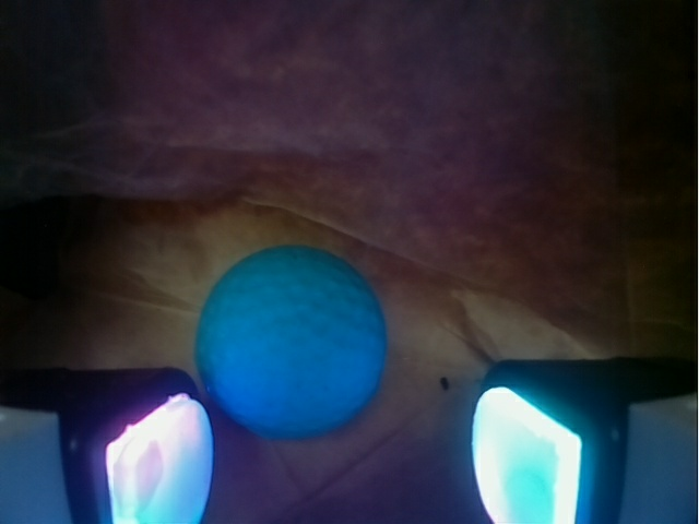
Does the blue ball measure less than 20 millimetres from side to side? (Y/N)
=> N
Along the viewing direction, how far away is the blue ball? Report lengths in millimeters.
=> 67 millimetres
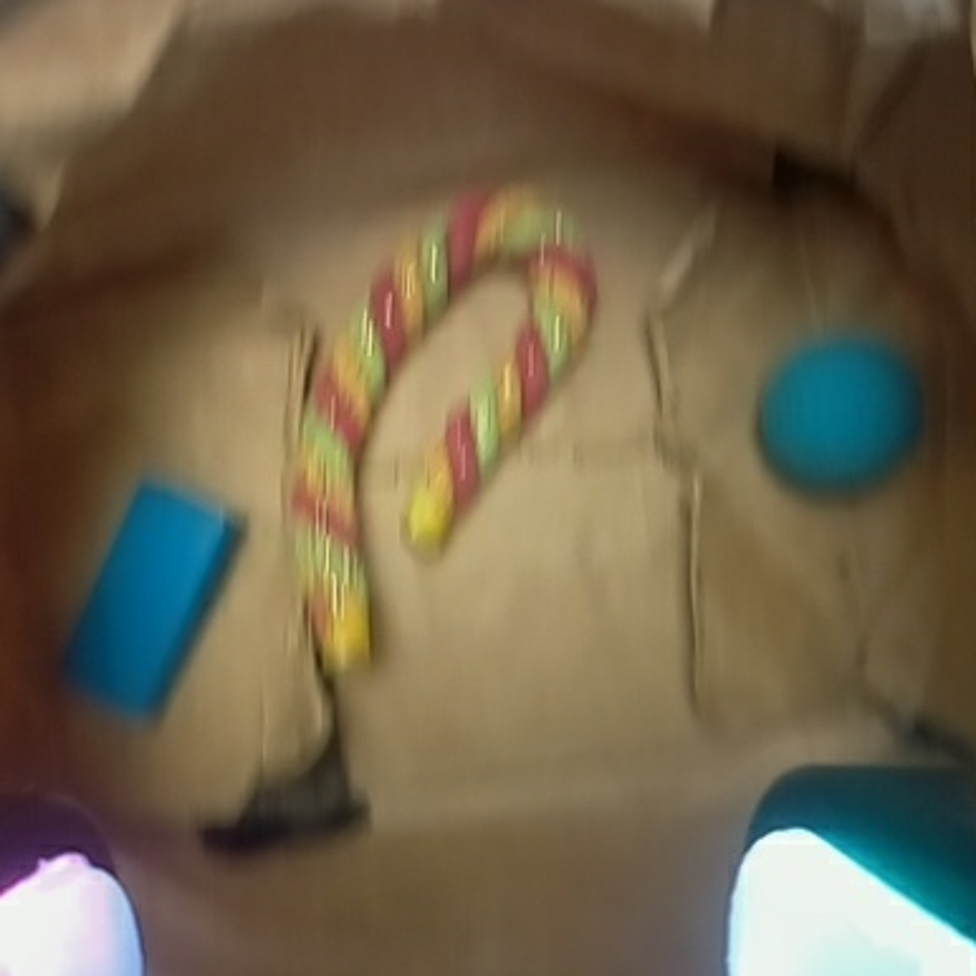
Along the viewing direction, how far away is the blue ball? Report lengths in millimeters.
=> 214 millimetres
